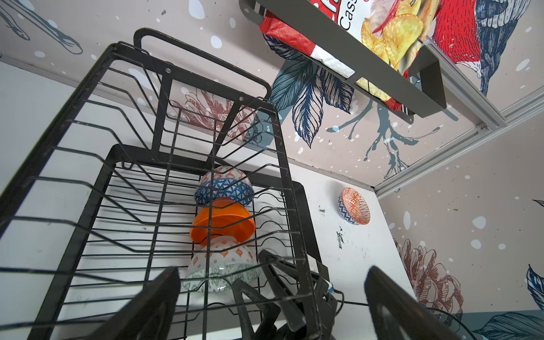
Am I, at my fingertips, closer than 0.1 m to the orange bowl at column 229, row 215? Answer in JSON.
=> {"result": false}
